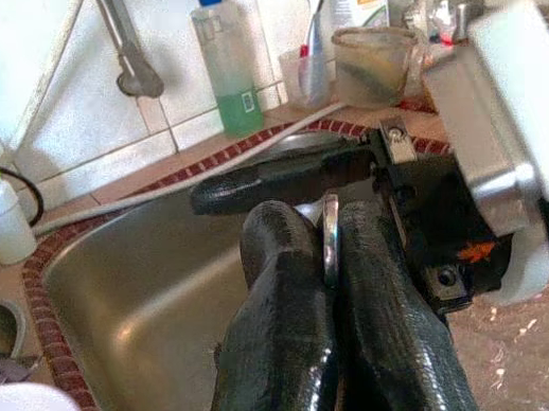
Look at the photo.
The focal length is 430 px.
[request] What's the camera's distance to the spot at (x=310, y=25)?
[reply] ~60.0 cm
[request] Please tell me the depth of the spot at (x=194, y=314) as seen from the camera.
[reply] ~54.8 cm
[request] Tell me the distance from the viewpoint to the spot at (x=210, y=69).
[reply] ~58.7 cm
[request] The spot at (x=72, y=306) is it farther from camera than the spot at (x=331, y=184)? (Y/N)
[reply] Y
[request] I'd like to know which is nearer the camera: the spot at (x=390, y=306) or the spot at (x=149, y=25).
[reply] the spot at (x=390, y=306)
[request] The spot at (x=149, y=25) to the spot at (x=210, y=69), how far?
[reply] ~9.1 cm
